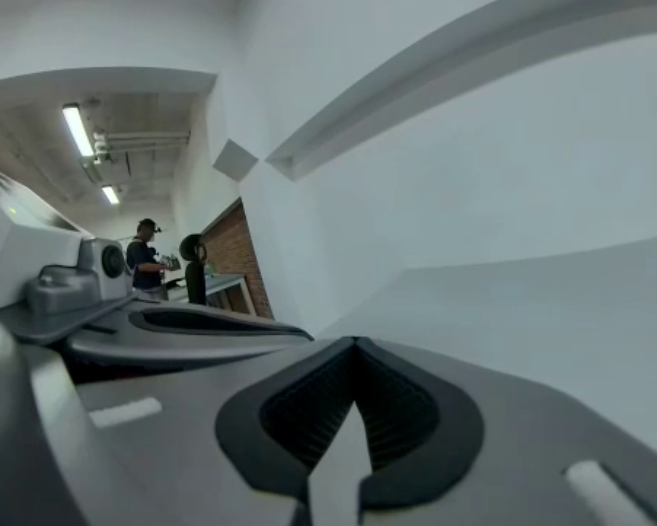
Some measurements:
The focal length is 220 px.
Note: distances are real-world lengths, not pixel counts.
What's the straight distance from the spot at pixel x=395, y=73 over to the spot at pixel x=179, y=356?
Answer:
84.2 centimetres
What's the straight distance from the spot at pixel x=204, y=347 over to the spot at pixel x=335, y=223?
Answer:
99.3 centimetres
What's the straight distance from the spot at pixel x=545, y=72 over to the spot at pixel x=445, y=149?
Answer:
38.5 centimetres
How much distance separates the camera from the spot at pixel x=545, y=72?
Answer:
27.4 centimetres
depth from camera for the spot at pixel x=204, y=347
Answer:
9.2 centimetres
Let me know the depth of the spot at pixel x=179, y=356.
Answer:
8.5 centimetres
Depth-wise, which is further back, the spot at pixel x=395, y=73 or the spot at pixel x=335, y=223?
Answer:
The spot at pixel x=335, y=223
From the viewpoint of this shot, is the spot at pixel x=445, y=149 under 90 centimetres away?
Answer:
Yes
